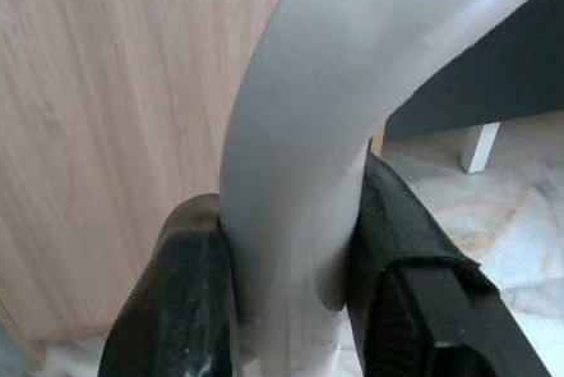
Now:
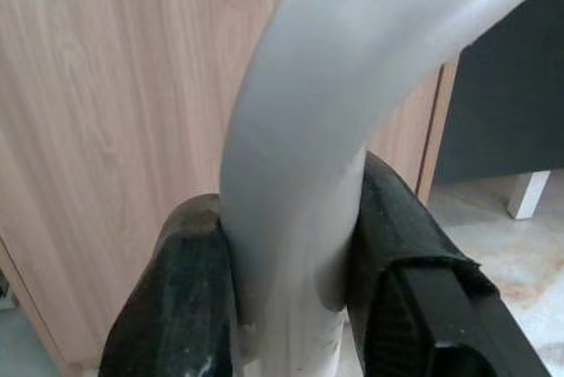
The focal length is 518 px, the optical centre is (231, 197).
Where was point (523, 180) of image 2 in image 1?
[474, 134]
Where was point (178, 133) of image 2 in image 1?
[122, 95]
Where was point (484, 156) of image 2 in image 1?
[435, 110]
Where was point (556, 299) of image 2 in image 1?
[508, 247]
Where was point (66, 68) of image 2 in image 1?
out of view
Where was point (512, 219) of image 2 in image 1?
[465, 173]
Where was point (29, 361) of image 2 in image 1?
out of view
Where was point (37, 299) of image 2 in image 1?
out of view
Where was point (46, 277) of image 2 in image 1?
out of view
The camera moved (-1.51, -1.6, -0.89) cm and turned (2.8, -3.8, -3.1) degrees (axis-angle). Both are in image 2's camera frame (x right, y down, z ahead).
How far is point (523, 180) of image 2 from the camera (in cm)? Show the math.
Match in image 1: (474, 134)
Lens distortion: small
Without the rotation = (474, 134) rotated by (-2.8, 3.8, 3.1) degrees = (519, 172)
Parallax in y = 172 - 180 = -8 px, too small to triangulate
Depth by eye ≈ 105.9 cm
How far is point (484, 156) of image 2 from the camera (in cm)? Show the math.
Match in image 1: (435, 110)
Lens distortion: small
Without the rotation = (435, 110) rotated by (-2.8, 3.8, 3.1) degrees = (478, 146)
Parallax in y = 146 - 156 = -10 px
Pixels from centre = 146 - 197 = -51 px
Depth = (focal length · move down - pixels from centre · move ahead) / parallax = (518 · (-1.6) - (-51) · (-0.89)) / (-10) = (-828.8 - 45.39) / (-10) = -874.19 / (-10) = 87.4 cm
